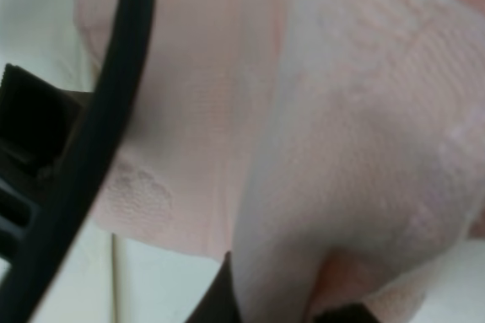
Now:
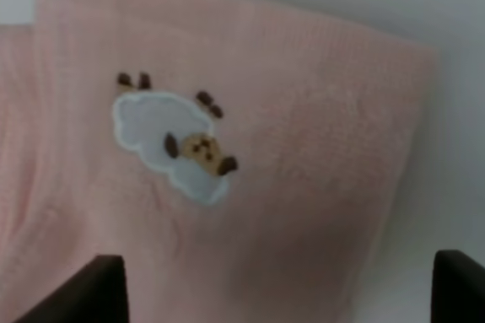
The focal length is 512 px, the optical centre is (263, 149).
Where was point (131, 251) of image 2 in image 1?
[239, 166]
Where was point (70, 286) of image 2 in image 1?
on the gripper
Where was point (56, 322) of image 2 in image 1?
on the gripper
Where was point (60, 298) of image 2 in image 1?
on the gripper
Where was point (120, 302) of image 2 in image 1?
on the gripper
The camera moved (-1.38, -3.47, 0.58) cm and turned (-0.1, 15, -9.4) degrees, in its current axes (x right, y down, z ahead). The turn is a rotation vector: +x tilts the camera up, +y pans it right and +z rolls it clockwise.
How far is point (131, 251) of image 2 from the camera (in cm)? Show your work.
In image 1: (239, 166)
Lens distortion: small
With the camera's turn undone = (239, 166) rotated by (0.1, -15, 9.4) degrees = (98, 150)
Parallax in y = 150 - 251 = -101 px
Pixels from centre = 150 - 149 = 1 px
Depth = (focal length * move down - pixels from centre * move ahead) / parallax = (512 * (-3.47) - 1 * 0.58) / (-101) = (-1776.64 - 0.58) / (-101) = -1777.22 / (-101) = 17.6 cm
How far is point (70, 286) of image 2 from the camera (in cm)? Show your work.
In image 1: it moves with the camera, so can't triangulate
Estimated depth: about 9.9 cm
